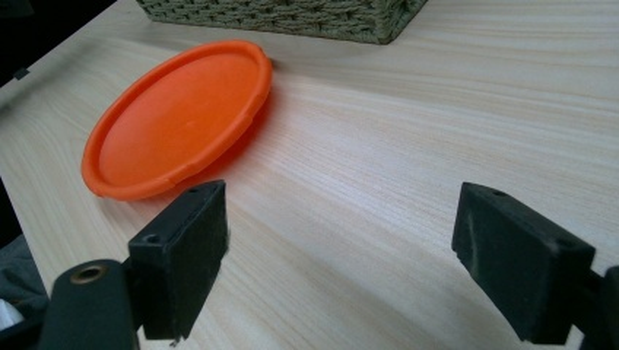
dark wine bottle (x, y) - not found
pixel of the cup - not found
